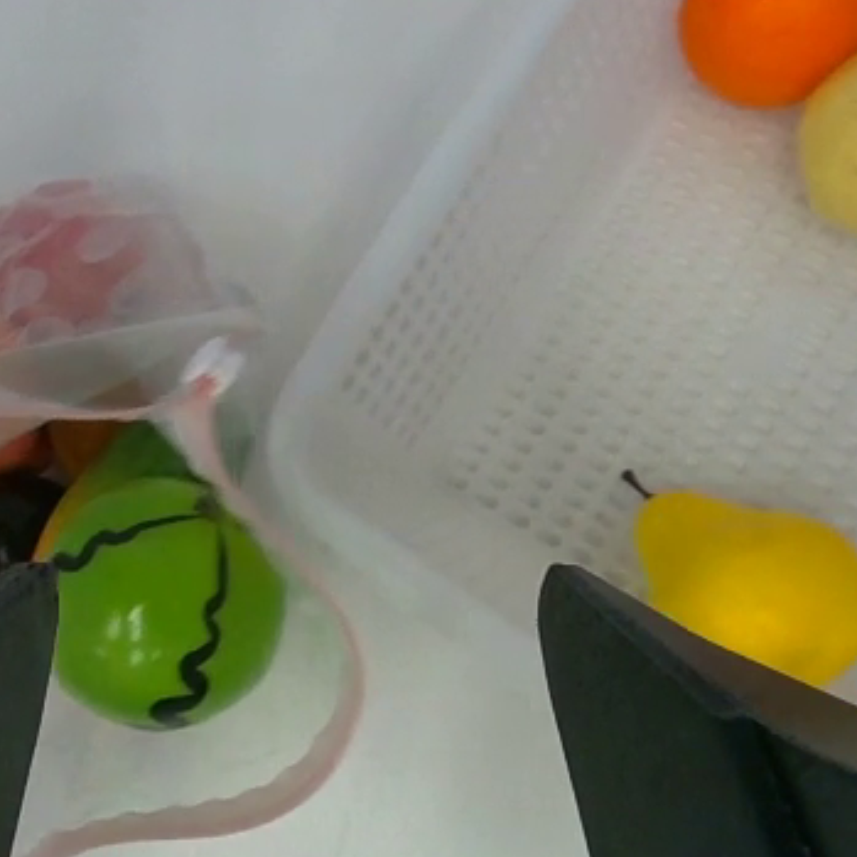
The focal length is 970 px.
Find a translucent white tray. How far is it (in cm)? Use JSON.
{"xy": [602, 288], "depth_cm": 42.3}
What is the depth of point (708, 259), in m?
0.414
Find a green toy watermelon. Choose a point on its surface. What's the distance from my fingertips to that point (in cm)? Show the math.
Where the fingertips would meet: at (293, 590), depth ≈ 14.9 cm
Green toy watermelon: at (173, 595), depth ≈ 28.9 cm
Forward = object depth - fingertip depth = 28.9 - 14.9 = 14.0 cm
Right of the fingertips ≈ -3.8 cm
Down from the fingertips ≈ 2.0 cm
Distance = sqrt(forward^2 + right^2 + down^2) = sqrt(14.0^2 + (-3.8)^2 + 2.0^2) = 14.6 cm
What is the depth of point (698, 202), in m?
0.419
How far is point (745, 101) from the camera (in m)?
0.389
